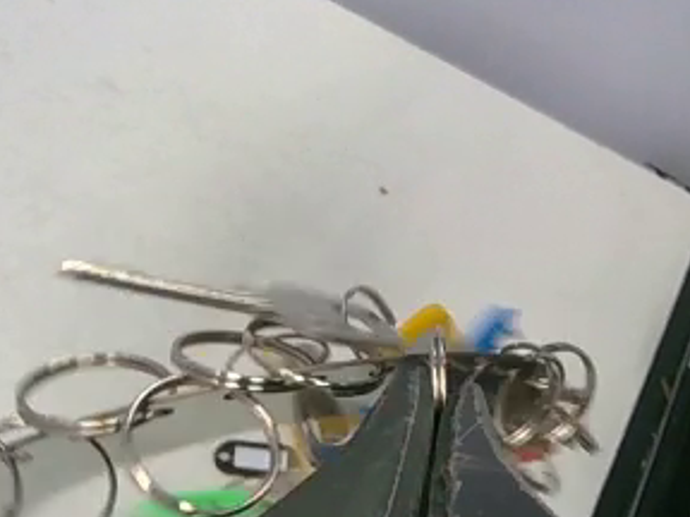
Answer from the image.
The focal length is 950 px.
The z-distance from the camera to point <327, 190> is 0.71 m.
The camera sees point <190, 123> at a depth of 0.73 m.
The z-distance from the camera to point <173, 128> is 0.72 m.
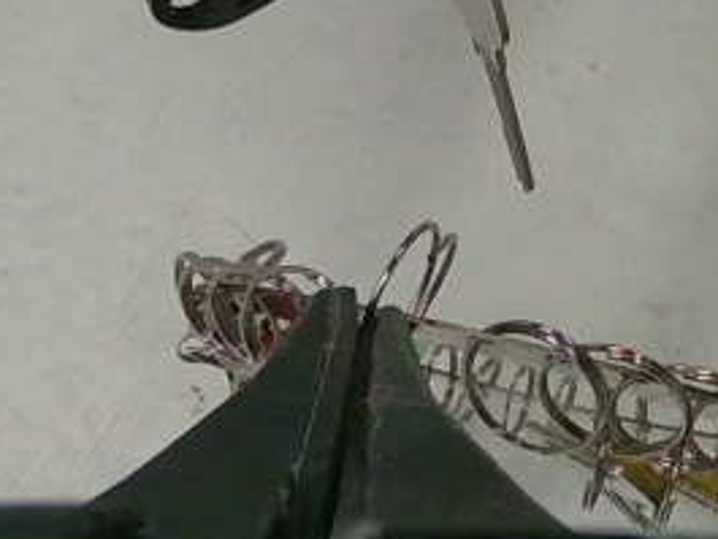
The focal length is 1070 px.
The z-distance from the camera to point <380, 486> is 0.08 m.
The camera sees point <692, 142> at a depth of 0.42 m.
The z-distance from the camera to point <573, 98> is 0.44 m.
